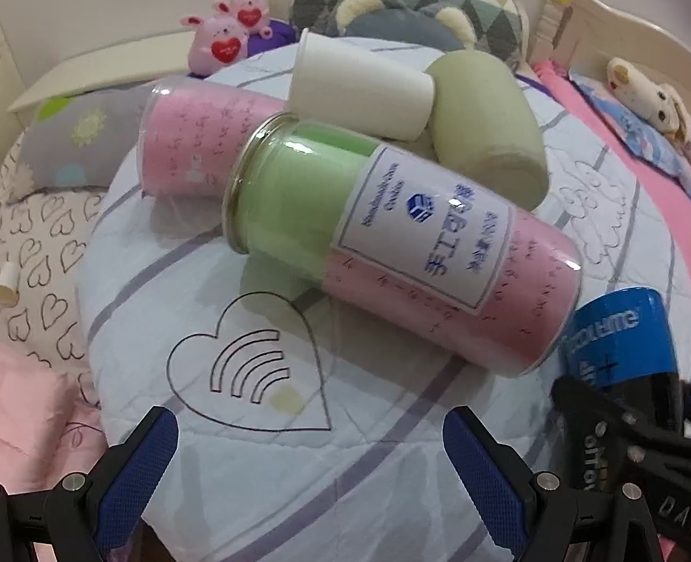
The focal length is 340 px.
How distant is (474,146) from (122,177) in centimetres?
21.8

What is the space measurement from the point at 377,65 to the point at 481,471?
0.687 feet

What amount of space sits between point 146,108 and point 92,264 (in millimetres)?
90

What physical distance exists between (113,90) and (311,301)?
1030 mm

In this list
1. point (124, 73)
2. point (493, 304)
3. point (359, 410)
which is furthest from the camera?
point (124, 73)

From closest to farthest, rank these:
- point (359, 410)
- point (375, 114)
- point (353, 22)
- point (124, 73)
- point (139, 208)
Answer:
point (359, 410) < point (139, 208) < point (375, 114) < point (353, 22) < point (124, 73)

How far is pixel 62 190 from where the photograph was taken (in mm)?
705

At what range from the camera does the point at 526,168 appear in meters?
0.160

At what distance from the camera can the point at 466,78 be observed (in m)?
0.179

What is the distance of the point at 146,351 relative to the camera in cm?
12.8

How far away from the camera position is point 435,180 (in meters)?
0.111

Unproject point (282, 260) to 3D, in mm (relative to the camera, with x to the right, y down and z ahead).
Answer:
(-24, -8, 129)

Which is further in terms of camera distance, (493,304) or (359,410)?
(359,410)

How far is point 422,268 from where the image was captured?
0.108 meters

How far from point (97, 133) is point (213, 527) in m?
0.976

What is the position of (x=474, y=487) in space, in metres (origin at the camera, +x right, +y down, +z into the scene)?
(0.041, 0.060, 0.083)

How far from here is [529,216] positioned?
11.5 centimetres

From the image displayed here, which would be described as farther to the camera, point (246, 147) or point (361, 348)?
point (361, 348)

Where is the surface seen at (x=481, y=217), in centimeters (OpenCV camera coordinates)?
(4.5, -2.2, 10.6)

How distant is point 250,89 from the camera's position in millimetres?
245

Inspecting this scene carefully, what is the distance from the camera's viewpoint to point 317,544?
100 millimetres

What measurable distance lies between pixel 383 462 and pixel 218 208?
0.483ft

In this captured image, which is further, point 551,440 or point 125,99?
point 125,99
